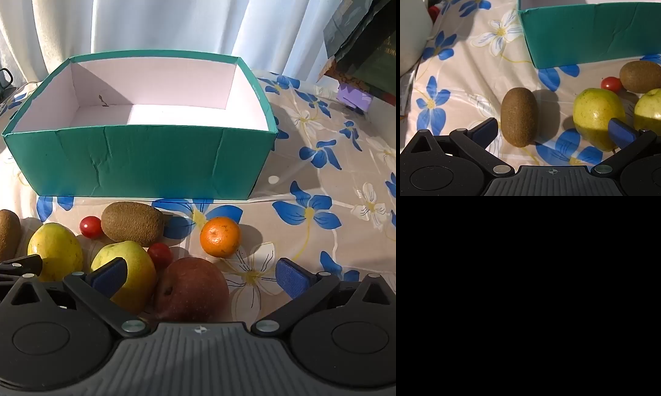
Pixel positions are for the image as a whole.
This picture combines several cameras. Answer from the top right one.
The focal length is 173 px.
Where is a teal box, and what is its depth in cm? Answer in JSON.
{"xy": [598, 34], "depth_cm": 19.4}
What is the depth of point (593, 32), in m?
0.19
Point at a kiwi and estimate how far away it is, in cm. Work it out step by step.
Pixel: (520, 117)
Edge pixels: (500, 116), (538, 118)
Size in pixels = √((538 - 500)² + (118 - 116)²) = 38 px
Physical size ≈ 4.4 cm
Distance = focal length · physical size / size in pixels = 173 · 4.4 / 38 = 20.0 cm
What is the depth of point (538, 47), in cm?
20.9
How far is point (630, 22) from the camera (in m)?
0.18
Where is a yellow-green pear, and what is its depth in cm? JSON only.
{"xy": [598, 114], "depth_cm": 16.0}
